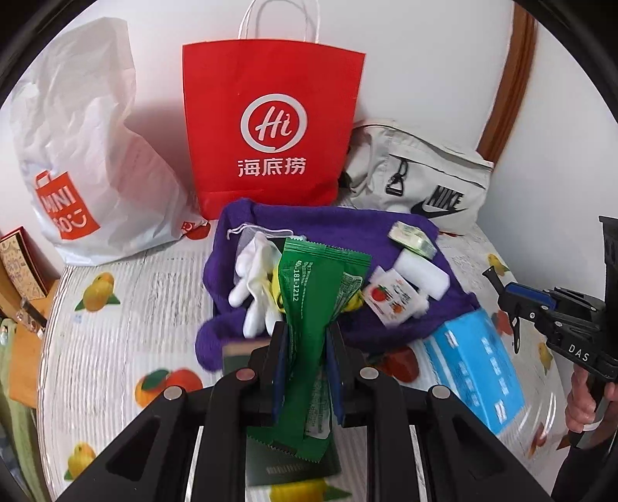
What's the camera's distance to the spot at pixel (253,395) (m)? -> 0.068 m
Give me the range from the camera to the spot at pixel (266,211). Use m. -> 0.339 m
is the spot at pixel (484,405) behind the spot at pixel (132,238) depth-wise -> no
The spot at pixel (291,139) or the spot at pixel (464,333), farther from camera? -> the spot at pixel (291,139)
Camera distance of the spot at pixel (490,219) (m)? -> 0.568 m
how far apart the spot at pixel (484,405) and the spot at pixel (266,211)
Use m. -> 0.376 m
